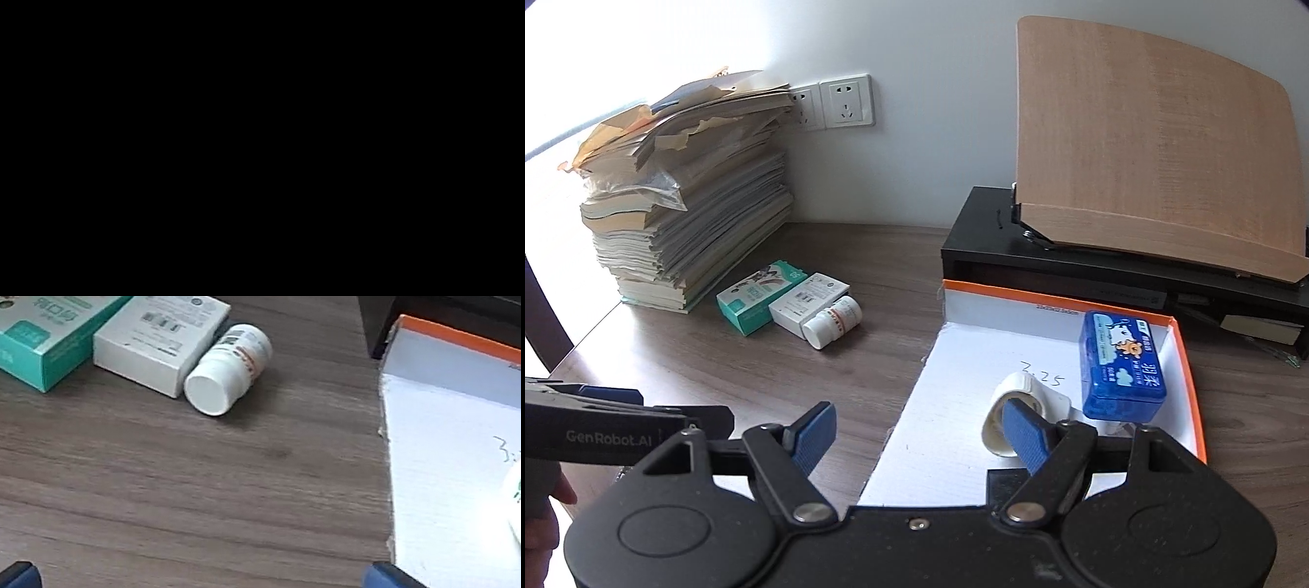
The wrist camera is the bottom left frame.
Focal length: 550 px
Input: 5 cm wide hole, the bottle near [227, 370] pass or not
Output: yes
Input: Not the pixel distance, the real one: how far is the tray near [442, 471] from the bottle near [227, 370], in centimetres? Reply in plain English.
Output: About 15 cm apart.
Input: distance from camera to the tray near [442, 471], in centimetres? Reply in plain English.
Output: Around 32 cm.
